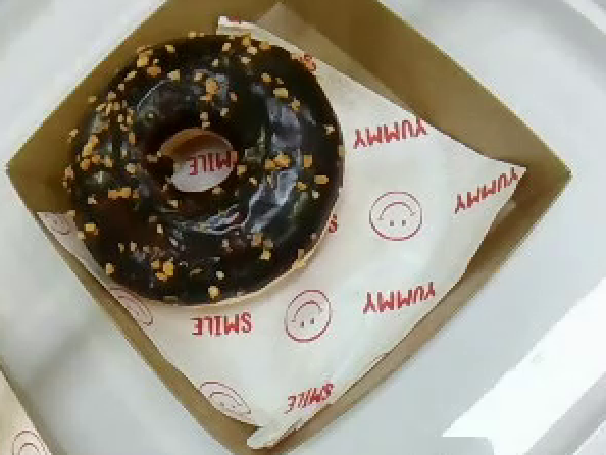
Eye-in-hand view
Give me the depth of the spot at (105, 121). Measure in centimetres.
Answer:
It's about 23 centimetres away.
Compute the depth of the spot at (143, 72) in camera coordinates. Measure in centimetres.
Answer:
Roughly 24 centimetres from the viewpoint.
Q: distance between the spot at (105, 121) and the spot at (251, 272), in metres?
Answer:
About 0.07 metres.
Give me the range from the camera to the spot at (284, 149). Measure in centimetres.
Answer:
Approximately 23 centimetres.
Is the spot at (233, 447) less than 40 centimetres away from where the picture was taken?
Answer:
Yes.
